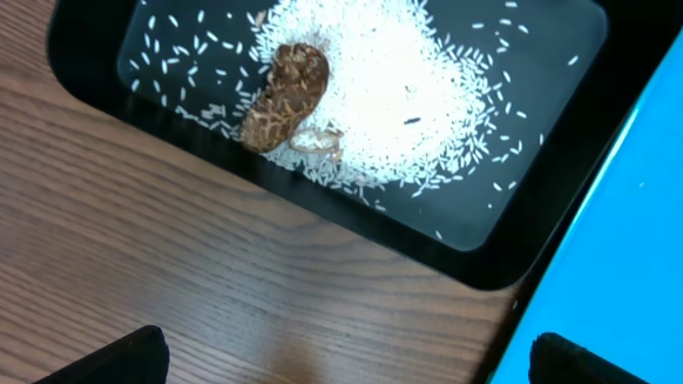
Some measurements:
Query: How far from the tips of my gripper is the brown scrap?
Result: Roughly 14.3 centimetres.
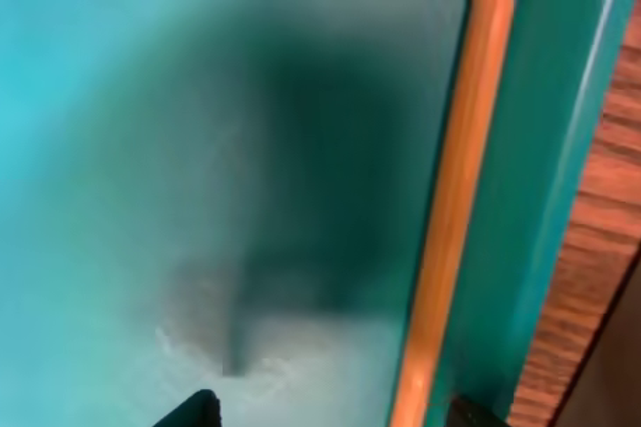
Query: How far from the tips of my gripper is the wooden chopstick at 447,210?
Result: Roughly 4.9 centimetres.
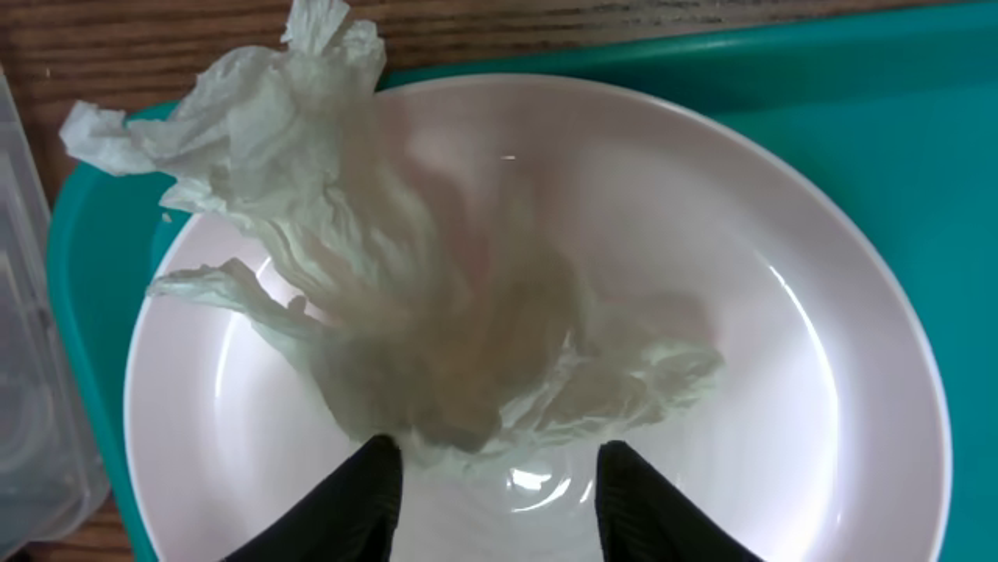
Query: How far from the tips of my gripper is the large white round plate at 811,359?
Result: Roughly 7.3 centimetres.
